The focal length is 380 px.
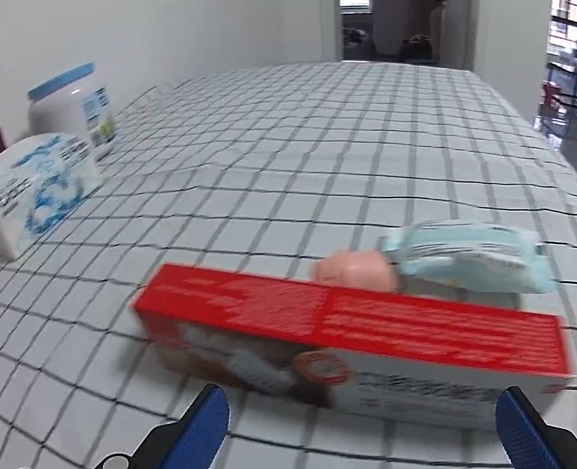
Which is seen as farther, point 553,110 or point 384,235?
point 553,110

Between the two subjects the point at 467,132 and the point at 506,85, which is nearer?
the point at 467,132

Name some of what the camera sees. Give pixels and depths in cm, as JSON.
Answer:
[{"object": "pale-blue packet", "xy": [471, 254], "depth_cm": 20.9}, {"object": "white bedsheet", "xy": [301, 152], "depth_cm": 44.0}]

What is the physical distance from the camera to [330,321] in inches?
6.19

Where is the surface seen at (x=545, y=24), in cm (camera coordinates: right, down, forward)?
(131.3, -125.0, 149.8)

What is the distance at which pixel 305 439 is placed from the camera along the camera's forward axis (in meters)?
0.163

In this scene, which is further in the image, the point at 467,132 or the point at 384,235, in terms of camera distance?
the point at 467,132

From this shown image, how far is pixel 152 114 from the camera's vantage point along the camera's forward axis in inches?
29.40

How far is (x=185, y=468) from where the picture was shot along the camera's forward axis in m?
0.080

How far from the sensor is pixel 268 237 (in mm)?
306

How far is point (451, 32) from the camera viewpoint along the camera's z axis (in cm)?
223.7

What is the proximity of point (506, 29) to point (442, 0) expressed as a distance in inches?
41.09

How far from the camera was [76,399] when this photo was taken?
0.648 feet

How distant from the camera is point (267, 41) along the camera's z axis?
171.4 cm

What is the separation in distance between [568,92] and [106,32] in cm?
474.7

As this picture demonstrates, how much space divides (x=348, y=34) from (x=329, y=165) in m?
4.164

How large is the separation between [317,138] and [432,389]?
384mm

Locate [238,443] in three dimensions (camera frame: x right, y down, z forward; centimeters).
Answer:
(-2.9, 10.1, 16.5)
